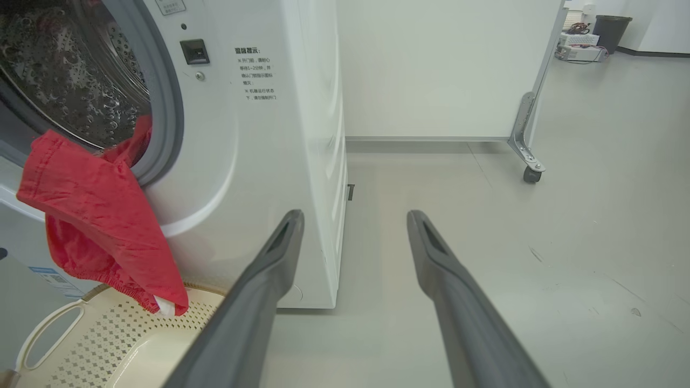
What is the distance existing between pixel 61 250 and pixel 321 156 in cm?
38.9

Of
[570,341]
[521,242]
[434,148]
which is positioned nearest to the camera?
[570,341]

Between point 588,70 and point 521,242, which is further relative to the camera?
point 588,70

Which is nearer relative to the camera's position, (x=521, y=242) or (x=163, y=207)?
(x=163, y=207)

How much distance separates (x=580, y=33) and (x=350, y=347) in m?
3.522

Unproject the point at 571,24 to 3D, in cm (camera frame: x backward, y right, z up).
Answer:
(-238.2, 218.2, 180.8)

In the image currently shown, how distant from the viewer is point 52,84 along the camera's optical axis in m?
0.440

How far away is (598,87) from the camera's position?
1511 mm

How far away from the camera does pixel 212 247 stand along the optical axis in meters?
0.392

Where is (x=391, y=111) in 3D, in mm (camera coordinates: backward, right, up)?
(-861, 157, 337)

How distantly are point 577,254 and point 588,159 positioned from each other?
0.527 metres

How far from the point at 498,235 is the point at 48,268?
0.948 meters

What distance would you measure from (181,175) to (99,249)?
0.610 ft

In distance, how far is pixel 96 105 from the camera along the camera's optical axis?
0.513m

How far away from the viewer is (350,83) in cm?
81.8

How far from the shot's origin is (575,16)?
2361 millimetres

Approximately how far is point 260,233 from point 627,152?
1.299 metres

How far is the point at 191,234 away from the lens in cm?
37.6

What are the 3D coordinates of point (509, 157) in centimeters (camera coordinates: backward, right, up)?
(-93.7, 59.8, 20.5)

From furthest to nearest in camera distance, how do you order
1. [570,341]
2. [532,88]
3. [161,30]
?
[532,88] > [570,341] > [161,30]

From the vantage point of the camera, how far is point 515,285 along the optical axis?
0.543 meters

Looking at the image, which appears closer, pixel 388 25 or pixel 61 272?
pixel 61 272

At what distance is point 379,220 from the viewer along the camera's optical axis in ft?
2.398
